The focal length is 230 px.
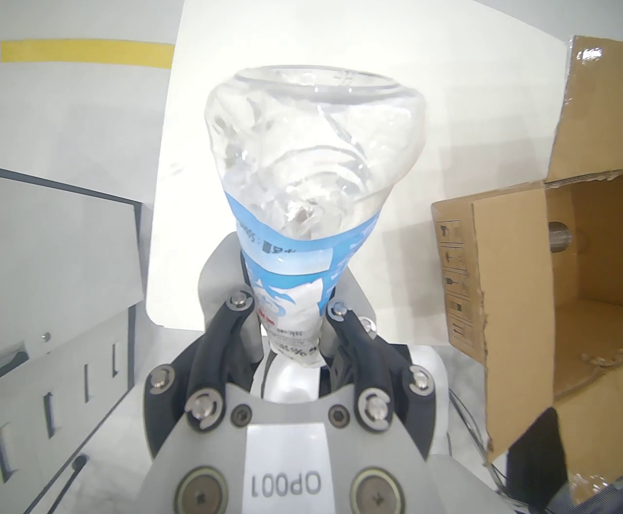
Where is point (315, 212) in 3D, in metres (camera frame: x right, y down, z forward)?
(0.006, -0.013, 0.073)

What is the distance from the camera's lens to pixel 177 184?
319 mm

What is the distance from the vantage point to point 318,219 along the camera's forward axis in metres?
0.074

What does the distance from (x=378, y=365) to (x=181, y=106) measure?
0.384 m

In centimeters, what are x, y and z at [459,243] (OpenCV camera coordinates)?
(22.8, -1.4, 31.7)

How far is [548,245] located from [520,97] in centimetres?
35.2

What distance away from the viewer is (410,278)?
368mm

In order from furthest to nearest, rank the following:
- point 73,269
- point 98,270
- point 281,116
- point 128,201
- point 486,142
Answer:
point 128,201 > point 98,270 > point 73,269 > point 486,142 > point 281,116

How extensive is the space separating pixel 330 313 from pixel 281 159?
0.201 ft

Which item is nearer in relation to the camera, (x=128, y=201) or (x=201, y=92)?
(x=201, y=92)

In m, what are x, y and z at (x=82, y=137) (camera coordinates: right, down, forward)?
(-0.825, -0.449, 0.838)

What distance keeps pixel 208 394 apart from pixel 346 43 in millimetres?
448

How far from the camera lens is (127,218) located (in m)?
0.783

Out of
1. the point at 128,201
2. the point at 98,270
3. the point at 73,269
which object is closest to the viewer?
the point at 73,269

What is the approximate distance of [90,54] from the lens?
31.93 inches

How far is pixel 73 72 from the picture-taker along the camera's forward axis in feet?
2.657

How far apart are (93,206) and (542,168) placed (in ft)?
3.410

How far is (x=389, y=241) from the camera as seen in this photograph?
0.360 metres

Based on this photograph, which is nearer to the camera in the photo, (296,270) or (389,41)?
(296,270)

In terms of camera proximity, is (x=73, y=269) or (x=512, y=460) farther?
(x=512, y=460)

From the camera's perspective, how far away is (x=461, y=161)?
365mm

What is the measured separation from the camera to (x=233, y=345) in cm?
8.2

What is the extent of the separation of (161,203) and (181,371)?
1.002 feet
